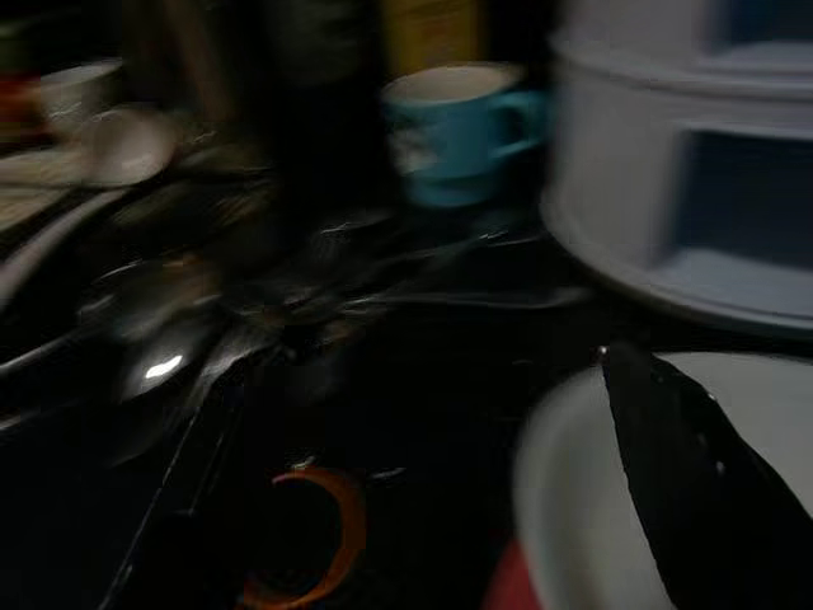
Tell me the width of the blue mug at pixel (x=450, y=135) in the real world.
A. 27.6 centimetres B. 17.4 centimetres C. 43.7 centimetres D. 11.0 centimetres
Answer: D
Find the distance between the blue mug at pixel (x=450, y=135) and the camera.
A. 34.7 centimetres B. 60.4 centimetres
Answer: A
